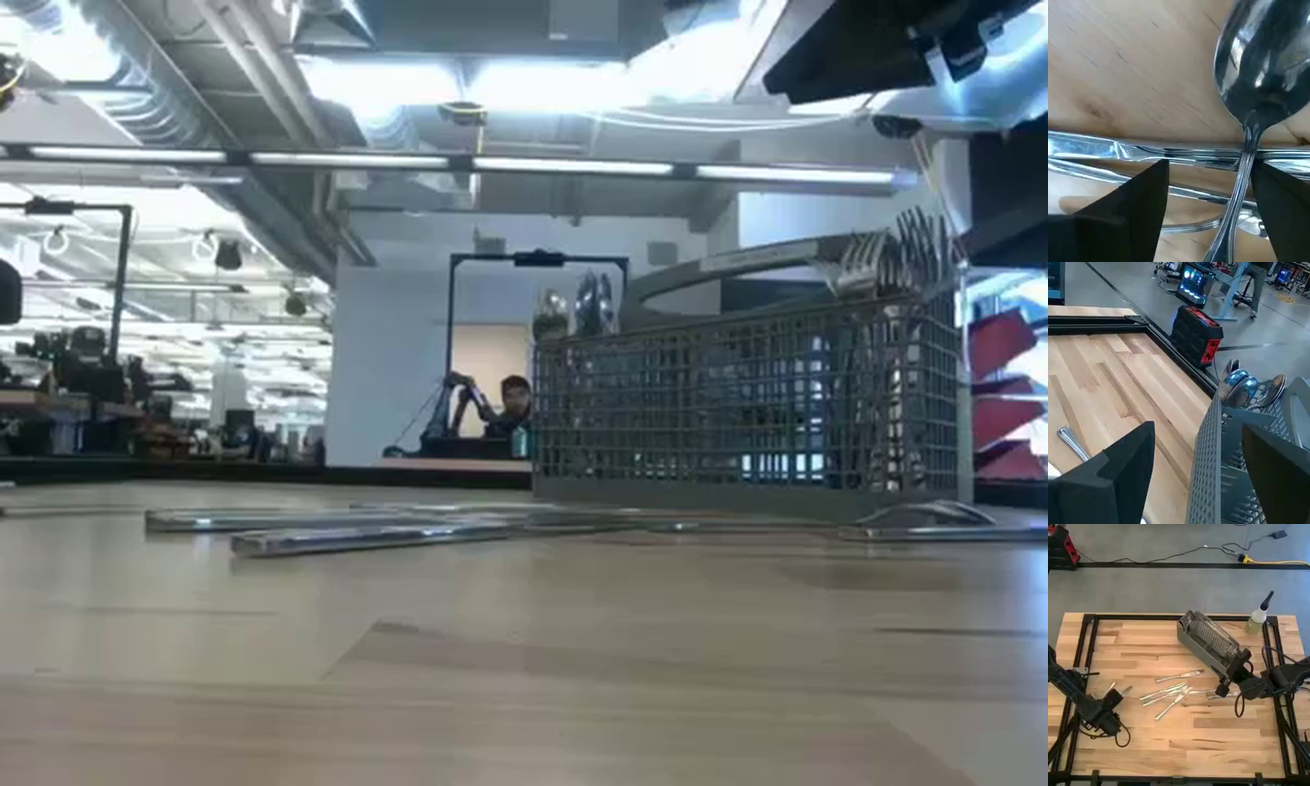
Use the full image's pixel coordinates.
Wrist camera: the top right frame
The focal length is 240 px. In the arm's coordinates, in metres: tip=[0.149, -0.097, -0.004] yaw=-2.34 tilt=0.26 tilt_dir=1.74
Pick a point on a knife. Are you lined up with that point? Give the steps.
Knife: pixel (1137, 149)
Going straight down, the gripper lands at: (1211, 169)
Error right in the image ~ -0.037 m
Error up in the image ~ 0.006 m
Image right, in the arm's axes = (cos(yaw), sin(yaw)) = (cos(-2.34), sin(-2.34)) = (-0.696, -0.718)
Image up, in the arm's axes = (-sin(yaw), cos(yaw)) = (0.718, -0.696)
Move = error right * image right + error up * image up = -0.037 * (-0.696, -0.718) + 0.006 * (0.718, -0.696) = (0.030, 0.022) m
Target = tip + move = (0.149, -0.097) + (0.030, 0.022) = (0.179, -0.075) m
Distance to move = sqrt(0.030**2 + 0.022**2) = 0.037 m
Lined up (within 0.02 m)? 0.037 >= 0.02, so no
